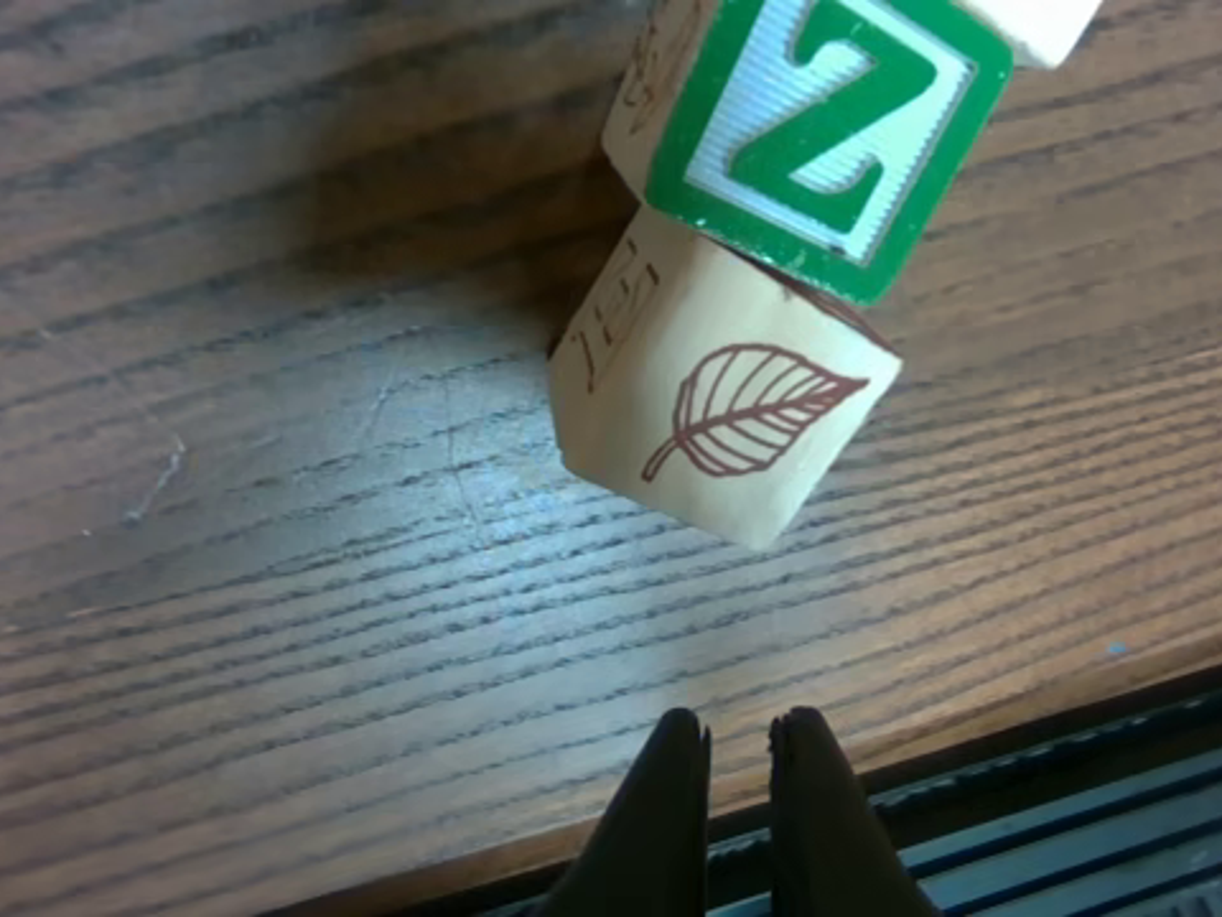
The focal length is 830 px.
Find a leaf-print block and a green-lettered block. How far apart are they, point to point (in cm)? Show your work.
Leaf-print block: at (724, 373), depth ~ 9.2 cm
Green-lettered block: at (805, 105), depth ~ 8.0 cm
Offset across the image ~ 2.6 cm
Depth offset = 9.2 - 8.0 = 1.2 cm
Total distance = sqrt(offset across the image**2 + depth offset**2) = sqrt(2.6**2 + 1.2**2) = 2.9 cm
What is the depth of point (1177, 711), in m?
0.19
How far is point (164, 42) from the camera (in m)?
0.09
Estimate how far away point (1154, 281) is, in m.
0.14
